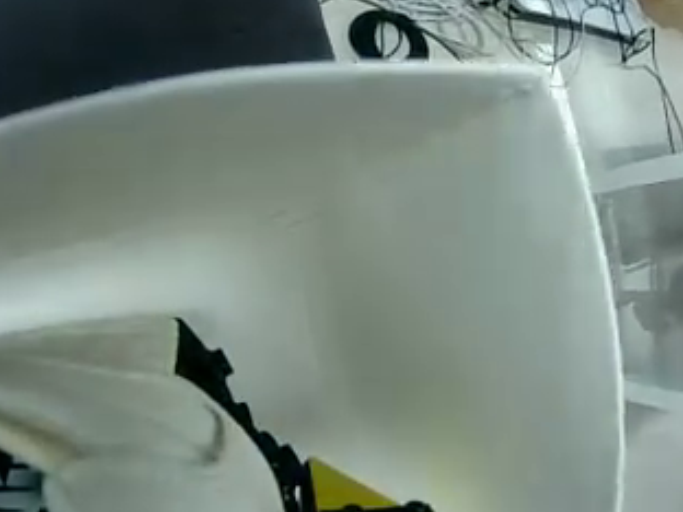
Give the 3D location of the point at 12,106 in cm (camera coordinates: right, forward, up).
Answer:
(-13.4, 15.1, 6.8)

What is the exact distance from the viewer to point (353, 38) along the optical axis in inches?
40.90

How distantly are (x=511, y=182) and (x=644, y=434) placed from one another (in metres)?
1.927

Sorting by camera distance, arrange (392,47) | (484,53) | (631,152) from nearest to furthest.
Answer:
(392,47), (484,53), (631,152)

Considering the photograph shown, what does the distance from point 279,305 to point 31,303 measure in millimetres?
95

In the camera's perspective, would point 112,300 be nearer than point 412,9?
Yes

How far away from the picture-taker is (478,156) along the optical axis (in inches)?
2.57

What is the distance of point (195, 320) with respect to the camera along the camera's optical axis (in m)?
0.161

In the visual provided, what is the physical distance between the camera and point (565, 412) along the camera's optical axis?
2.60 inches

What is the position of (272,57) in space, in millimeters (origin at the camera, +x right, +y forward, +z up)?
(-27, 189, 88)

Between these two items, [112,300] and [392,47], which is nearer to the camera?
[112,300]

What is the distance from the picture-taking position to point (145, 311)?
15.6 cm

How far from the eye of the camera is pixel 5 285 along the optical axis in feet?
0.455

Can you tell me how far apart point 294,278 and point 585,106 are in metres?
1.476

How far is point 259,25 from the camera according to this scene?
0.188 m

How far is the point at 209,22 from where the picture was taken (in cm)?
18.1
